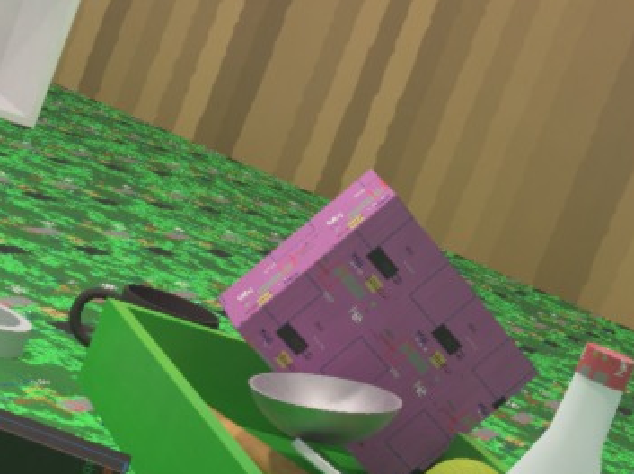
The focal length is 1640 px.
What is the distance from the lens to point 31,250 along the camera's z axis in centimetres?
183.4

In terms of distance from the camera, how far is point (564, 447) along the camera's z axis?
0.916 meters

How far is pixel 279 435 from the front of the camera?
55.95 inches

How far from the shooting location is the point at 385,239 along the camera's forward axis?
1.275 m

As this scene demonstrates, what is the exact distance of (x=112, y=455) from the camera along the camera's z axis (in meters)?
1.046

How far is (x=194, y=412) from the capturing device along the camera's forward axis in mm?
1102

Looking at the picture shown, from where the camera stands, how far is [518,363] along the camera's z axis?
4.435 ft
